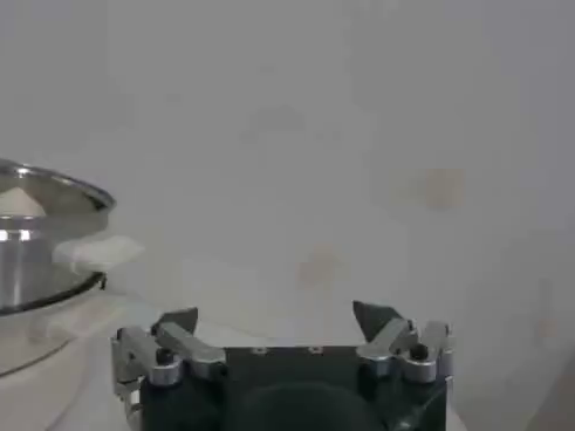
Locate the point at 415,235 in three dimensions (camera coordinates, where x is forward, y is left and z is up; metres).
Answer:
(0.640, -0.207, -0.034)

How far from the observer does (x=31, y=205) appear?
42.8cm

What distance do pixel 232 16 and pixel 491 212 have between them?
1.707ft

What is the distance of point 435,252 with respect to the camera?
64.1 centimetres

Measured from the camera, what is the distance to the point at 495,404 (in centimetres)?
66.7

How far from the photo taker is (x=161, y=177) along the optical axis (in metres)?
0.672

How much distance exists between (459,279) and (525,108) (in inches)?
11.03

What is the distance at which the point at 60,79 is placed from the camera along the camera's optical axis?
0.654 meters

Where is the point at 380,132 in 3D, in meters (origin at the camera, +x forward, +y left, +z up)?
(0.624, -0.146, 0.132)

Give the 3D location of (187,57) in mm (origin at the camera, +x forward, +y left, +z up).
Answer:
(642, 171, 268)

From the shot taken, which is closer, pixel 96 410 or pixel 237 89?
pixel 96 410

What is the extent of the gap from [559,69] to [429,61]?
0.184 m

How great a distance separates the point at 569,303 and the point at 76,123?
887mm

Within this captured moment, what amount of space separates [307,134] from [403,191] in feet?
0.595

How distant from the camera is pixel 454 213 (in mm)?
630

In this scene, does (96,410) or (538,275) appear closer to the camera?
(96,410)

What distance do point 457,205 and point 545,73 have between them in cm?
22.7

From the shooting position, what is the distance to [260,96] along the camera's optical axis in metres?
0.639

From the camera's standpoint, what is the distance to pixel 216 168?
665mm

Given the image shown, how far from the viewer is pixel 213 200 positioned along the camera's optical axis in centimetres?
67.2
